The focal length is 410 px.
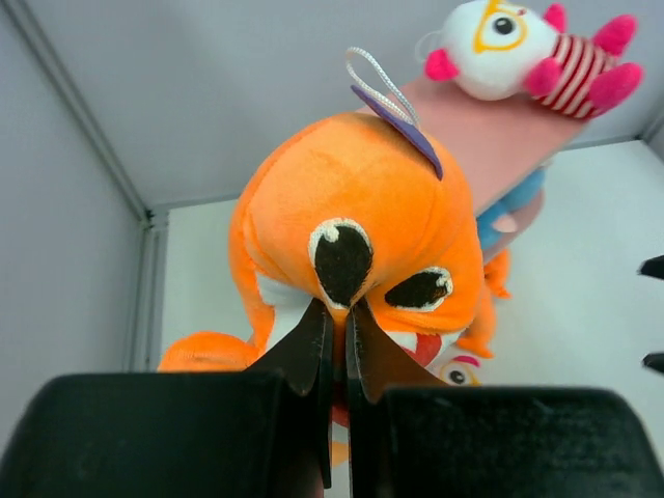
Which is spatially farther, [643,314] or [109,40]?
[643,314]

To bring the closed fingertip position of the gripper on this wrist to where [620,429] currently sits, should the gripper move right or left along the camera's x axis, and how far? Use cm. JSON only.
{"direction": "right", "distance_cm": 2.1}

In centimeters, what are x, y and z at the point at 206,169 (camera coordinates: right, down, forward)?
(-26.2, -16.1, 81.4)

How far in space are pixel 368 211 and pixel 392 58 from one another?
0.671 metres

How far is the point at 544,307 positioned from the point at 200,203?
69.6cm

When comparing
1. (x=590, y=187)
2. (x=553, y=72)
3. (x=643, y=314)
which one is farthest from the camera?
(x=590, y=187)

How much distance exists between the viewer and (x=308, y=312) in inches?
4.66

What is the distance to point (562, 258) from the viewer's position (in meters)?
0.757

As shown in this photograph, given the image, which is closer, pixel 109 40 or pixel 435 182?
pixel 435 182

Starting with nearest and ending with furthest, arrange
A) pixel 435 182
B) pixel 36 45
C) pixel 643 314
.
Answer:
pixel 435 182 → pixel 36 45 → pixel 643 314

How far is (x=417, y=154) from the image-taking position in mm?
127

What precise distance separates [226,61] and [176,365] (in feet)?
1.964

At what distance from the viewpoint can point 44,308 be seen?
515 millimetres

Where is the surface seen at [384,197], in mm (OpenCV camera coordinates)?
(14, -15, 120)

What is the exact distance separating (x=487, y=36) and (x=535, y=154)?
4.91 inches

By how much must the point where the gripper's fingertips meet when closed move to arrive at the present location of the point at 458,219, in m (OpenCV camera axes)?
(0.039, -0.029, -0.016)

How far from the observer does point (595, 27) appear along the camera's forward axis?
0.730m

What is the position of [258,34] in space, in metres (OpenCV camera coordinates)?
(-0.122, -0.334, 0.626)

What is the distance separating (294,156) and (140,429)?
10.6cm

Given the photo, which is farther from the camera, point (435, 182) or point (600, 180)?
point (600, 180)

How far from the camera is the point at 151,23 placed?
0.583 metres

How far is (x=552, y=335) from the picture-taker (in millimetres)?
667

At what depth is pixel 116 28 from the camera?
57.9cm

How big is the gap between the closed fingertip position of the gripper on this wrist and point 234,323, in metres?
0.582

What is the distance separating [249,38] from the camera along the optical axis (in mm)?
627

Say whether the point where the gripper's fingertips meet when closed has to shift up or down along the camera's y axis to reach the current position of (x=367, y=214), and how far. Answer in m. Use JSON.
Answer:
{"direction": "up", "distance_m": 0.029}

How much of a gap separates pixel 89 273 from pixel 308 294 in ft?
2.078
